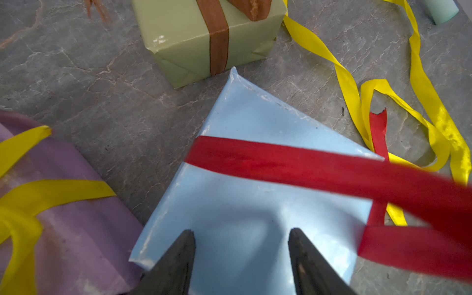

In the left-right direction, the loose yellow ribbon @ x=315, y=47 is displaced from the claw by 4.0 in to the right.
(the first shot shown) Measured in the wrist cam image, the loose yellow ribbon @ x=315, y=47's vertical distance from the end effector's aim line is 3.8 in up.
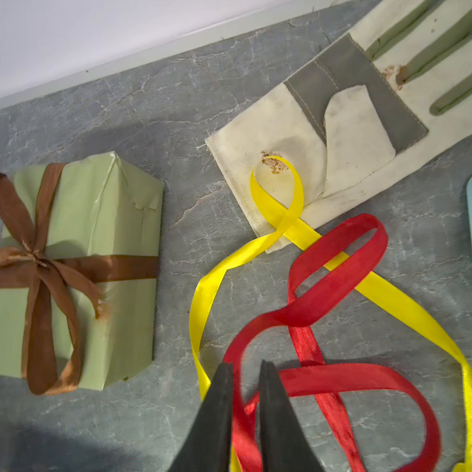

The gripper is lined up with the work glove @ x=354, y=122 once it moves 3.7 in to the right and 2.4 in up.
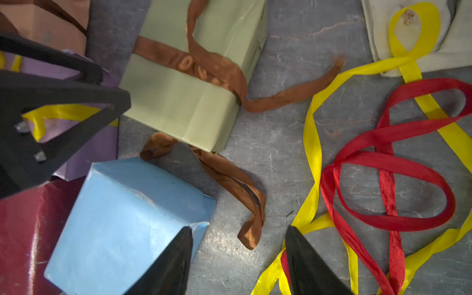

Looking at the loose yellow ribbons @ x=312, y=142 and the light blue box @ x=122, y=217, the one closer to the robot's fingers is the light blue box.
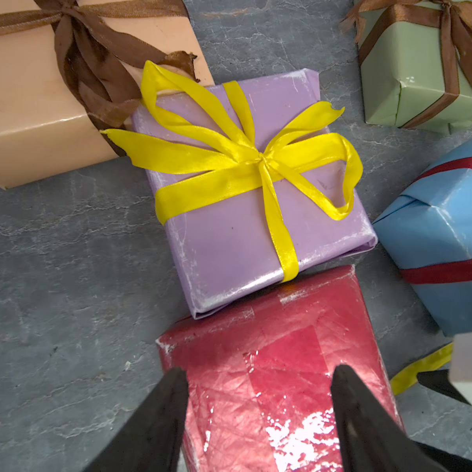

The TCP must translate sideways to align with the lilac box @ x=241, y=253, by 0.3 in to the left.
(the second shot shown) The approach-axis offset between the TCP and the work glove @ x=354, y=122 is 7.2 in.
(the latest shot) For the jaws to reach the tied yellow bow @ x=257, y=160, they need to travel 0.1 in to the right, 2.0 in up and 4.3 in forward.
